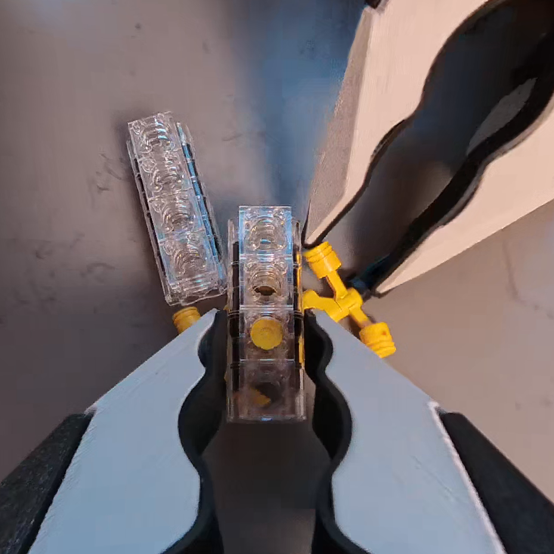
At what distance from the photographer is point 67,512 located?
0.068m

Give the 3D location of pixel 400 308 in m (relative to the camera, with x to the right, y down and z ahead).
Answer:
(0.043, 0.013, 0.169)

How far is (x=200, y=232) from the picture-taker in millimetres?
169

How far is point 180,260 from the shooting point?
0.541 feet

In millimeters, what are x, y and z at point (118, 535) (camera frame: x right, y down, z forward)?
(-24, 39, 65)

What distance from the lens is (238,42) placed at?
0.222 metres

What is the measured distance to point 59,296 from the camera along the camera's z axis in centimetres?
17.7

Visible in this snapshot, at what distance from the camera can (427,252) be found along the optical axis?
5.98 inches

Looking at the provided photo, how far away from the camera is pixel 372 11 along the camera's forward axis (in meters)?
0.133

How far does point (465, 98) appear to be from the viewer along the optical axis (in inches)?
8.04

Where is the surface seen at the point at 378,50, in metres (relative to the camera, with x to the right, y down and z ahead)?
(0.025, -0.054, 0.135)

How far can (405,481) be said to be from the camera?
2.97 inches
